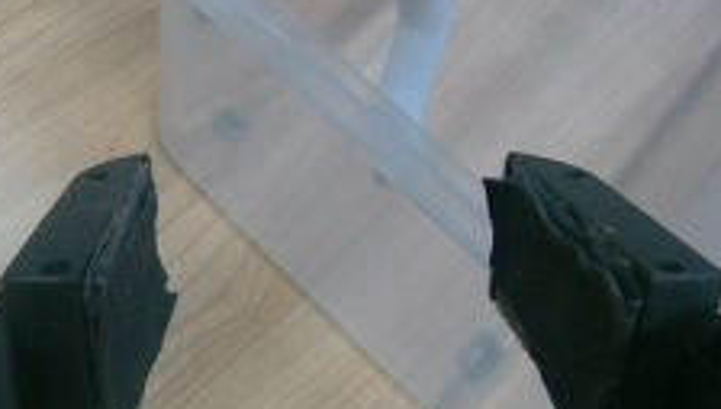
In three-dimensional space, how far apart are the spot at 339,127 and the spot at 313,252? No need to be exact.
4 inches.
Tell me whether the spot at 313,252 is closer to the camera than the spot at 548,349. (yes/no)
No.
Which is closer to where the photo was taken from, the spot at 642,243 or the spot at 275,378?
The spot at 642,243.
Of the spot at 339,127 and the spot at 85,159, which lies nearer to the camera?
The spot at 339,127.
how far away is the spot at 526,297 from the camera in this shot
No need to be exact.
4 inches.
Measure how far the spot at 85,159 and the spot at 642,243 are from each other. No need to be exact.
8 inches.
